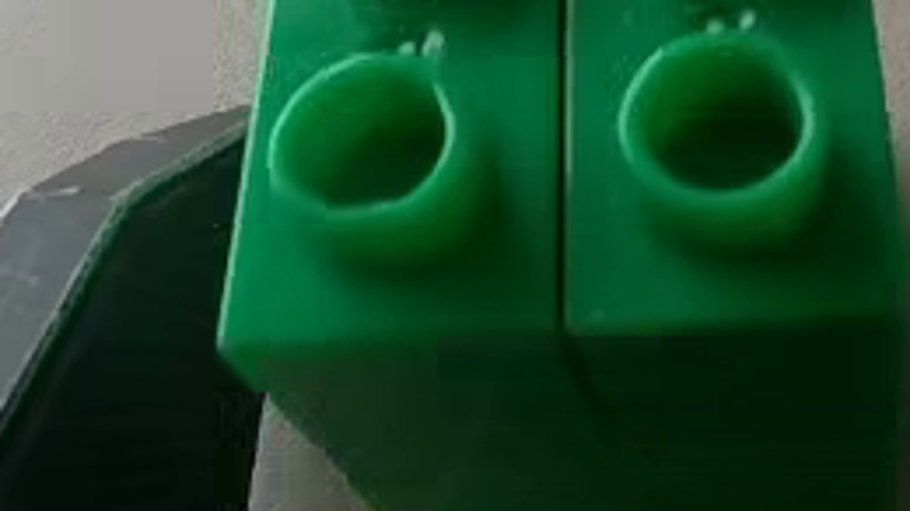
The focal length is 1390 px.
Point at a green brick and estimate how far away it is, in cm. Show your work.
Pixel: (736, 215)
Endpoints: (568, 157), (890, 157)
Apparent size = 890 − 568 = 322 px
Physical size ≈ 1.6 cm
Depth = focal length × physical size / apparent size = 1390 × 1.6 / 322 = 6.9 cm
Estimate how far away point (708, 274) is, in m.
0.068
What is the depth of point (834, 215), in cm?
6.8
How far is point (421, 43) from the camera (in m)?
0.076
